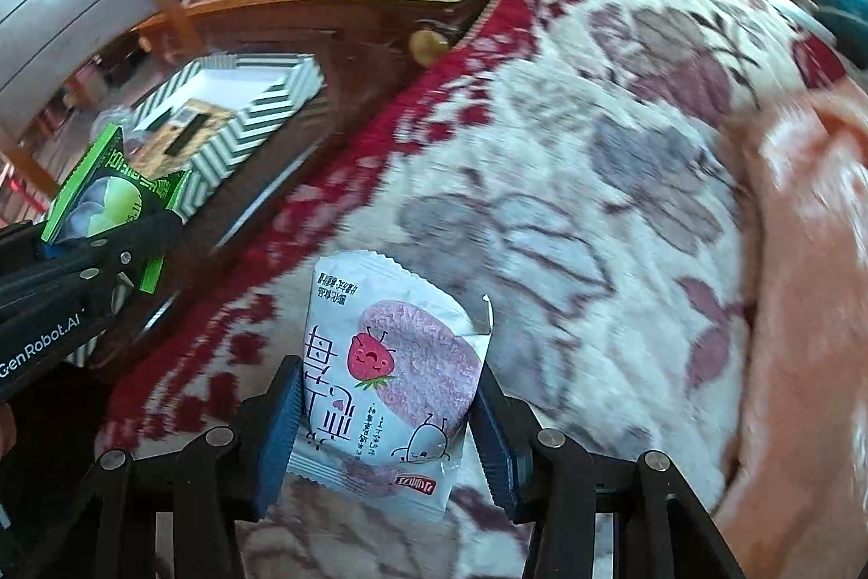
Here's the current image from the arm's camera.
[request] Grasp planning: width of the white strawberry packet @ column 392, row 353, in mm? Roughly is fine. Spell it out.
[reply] Forty-nine millimetres
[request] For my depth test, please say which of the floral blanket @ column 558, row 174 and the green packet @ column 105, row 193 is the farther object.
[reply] The floral blanket
